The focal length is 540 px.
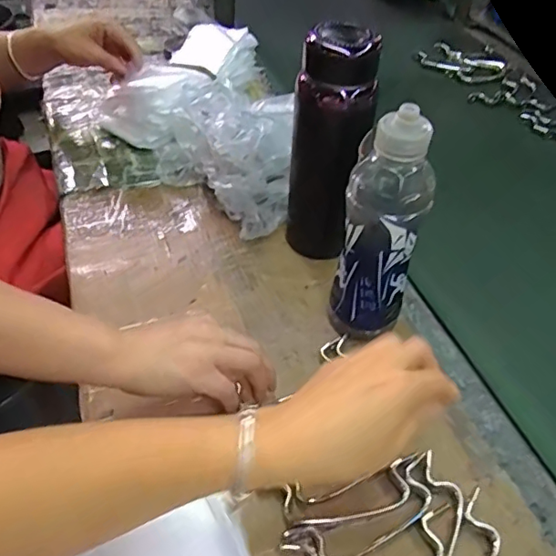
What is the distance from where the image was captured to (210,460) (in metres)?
0.32

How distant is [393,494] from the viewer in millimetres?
420

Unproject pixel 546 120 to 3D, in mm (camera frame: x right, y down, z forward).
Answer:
(427, -250, 865)

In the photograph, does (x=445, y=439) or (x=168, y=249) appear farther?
(x=168, y=249)

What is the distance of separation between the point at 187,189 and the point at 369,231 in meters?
0.32

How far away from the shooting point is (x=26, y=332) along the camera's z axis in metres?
0.37

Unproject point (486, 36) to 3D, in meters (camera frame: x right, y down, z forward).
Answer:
(0.430, -0.500, 1.123)

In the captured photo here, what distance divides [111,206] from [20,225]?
0.359 feet

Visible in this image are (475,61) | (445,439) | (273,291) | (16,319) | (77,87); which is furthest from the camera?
(475,61)

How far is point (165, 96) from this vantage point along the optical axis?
2.336ft

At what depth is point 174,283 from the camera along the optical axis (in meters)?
0.58

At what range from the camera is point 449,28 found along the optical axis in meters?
1.13

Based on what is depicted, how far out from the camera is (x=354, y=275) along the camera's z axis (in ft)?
1.60

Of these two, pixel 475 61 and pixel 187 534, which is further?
pixel 475 61

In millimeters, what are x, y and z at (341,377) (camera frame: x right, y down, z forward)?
(41, 64, 349)

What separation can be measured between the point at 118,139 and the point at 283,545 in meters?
0.57

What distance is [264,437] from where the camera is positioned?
325mm

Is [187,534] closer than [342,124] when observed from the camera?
Yes

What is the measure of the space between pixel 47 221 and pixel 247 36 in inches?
15.85

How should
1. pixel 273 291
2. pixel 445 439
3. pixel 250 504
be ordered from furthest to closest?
1. pixel 273 291
2. pixel 445 439
3. pixel 250 504

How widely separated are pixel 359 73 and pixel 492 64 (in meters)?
0.66

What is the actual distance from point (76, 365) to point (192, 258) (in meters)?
0.24

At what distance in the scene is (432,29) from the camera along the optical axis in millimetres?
1104
